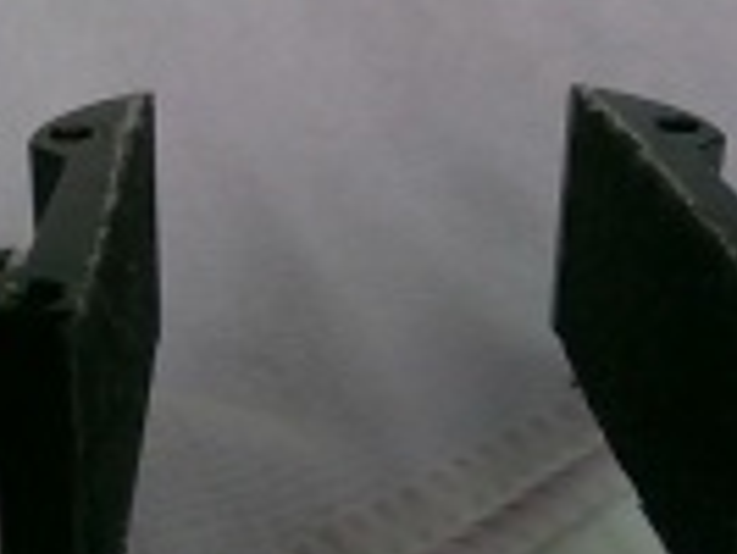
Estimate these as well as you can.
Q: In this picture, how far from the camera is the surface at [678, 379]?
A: Around 84mm.
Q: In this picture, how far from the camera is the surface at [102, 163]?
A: Around 87mm.
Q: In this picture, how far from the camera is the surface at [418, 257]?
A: Around 126mm.
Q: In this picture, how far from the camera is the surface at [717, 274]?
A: Around 79mm.
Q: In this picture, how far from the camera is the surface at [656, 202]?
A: Around 87mm.
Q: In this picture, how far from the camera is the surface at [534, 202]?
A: Around 121mm.
